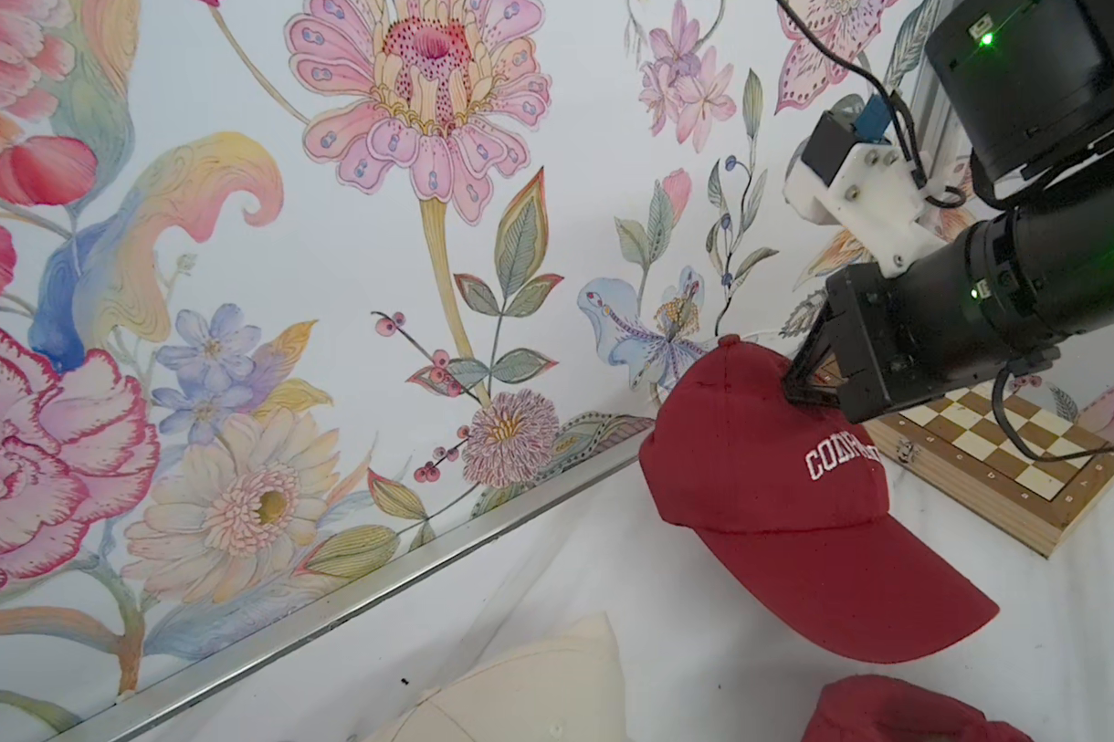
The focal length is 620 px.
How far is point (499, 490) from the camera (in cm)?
51.9
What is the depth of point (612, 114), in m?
0.428
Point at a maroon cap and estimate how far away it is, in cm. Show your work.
Pixel: (764, 475)
Opposite edges: (751, 592), (876, 454)
Size in pixels = √((876 - 751)² + (592 - 454)²) = 186 px
Physical size ≈ 10.9 cm
Distance from the camera = focal length · physical size / size in pixels = 620 · 10.9 / 186 = 36.3 cm
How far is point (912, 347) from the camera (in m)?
0.282
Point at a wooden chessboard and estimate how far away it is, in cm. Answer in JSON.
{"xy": [947, 444], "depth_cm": 49.7}
